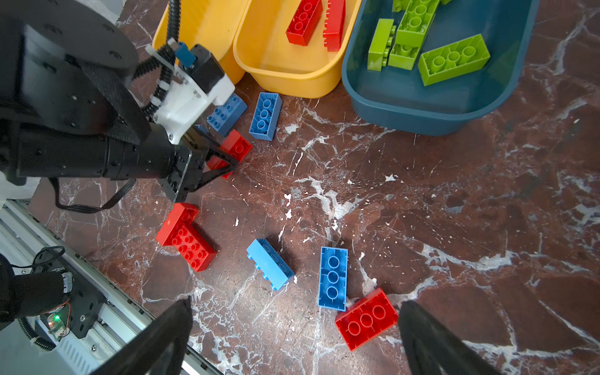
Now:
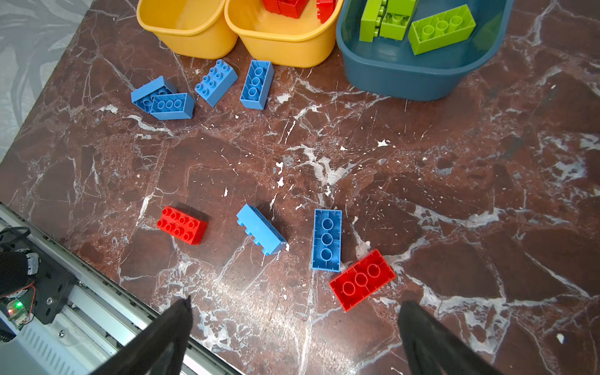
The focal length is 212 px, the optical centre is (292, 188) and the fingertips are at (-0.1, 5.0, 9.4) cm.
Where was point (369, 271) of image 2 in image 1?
[374, 312]
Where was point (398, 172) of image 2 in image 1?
[406, 208]
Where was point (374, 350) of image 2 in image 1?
out of view
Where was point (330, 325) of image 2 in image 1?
[336, 360]
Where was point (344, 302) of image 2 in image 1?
[349, 341]
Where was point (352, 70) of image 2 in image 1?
[358, 107]
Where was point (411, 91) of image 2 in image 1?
[420, 128]
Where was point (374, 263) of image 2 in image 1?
[379, 305]
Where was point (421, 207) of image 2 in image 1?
[429, 246]
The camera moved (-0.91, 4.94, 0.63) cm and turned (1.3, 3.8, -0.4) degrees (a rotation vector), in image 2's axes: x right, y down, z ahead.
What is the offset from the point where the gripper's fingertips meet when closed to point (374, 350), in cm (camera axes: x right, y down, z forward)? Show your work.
Same point in image 1: out of view, so can't triangulate
Depth by eye ≈ 22.8 cm
Right of the camera ≈ 8.9 cm
Down from the camera ≈ 16.3 cm
Offset = (right, down, depth) − fingertips = (8.9, 16.3, 22.8) − (-0.1, 5.0, 9.4) = (9.0, 11.3, 13.4) cm
If I closed now, would that point be between the fingertips? no
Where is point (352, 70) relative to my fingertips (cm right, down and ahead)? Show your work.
Same point in image 1: (358, 107)
Lens distortion: small
Without the rotation = (358, 107) rotated by (-1.3, -3.8, 0.4) degrees = (343, 114)
Shift in y = 114 − 70 = 44 px
Pixels from centre = 114 − 188 = -74 px
Depth = (focal length × move down − pixels from centre × move ahead) / shift = (212 × 4.94 − (-74) × 0.63) / 44 = (1047.28 − (-46.62)) / 44 = 1093.9 / 44 = 24.9 cm
Right of the camera ≈ 7.1 cm
Down from the camera ≈ -13.1 cm
Offset = (right, down, depth) − fingertips = (7.1, -13.1, 24.9) − (-0.1, 5.0, 9.4) = (7.2, -18.1, 15.5) cm
If I closed now, would that point be between the fingertips? no
